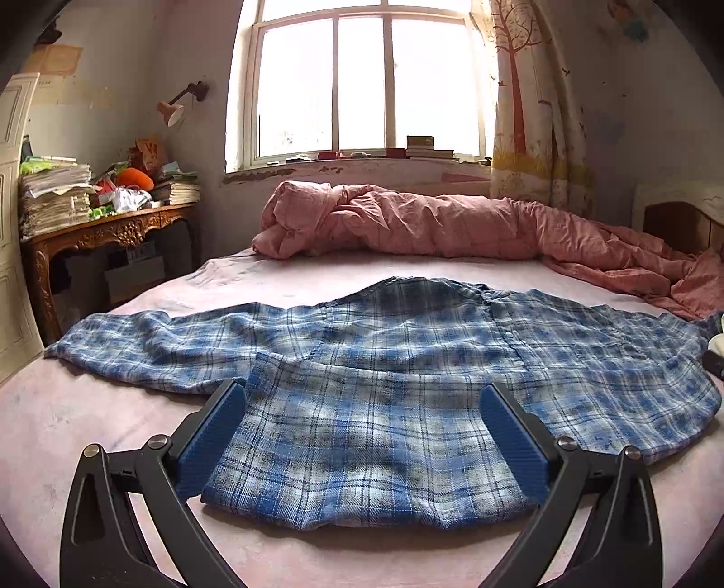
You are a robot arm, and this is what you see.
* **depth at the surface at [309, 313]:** 43.3 centimeters
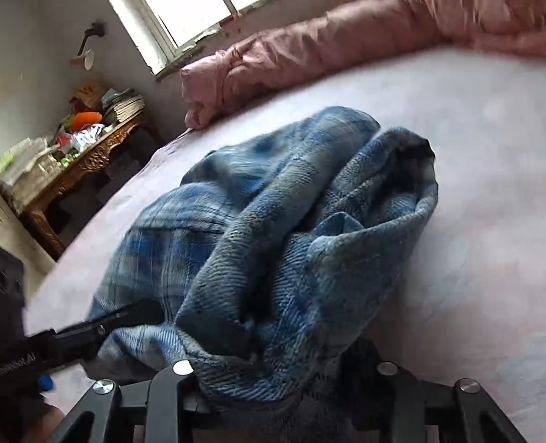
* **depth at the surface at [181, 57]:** 122.2 centimeters
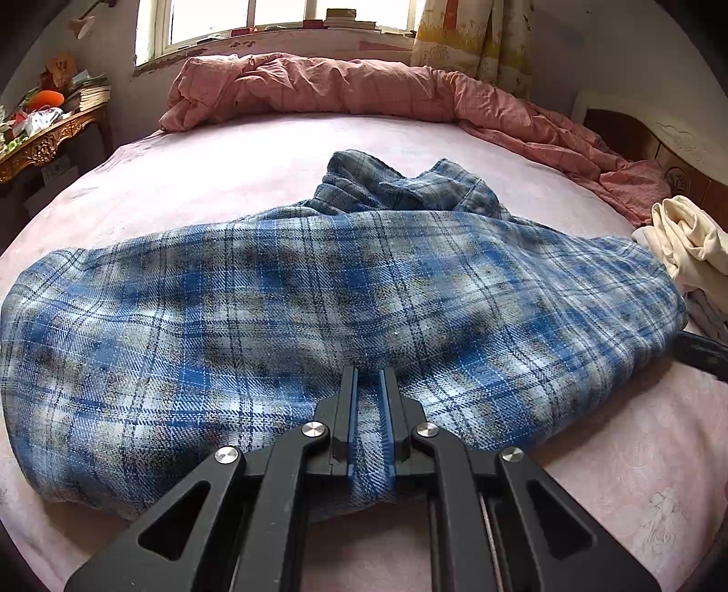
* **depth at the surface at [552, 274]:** 17.3 centimeters
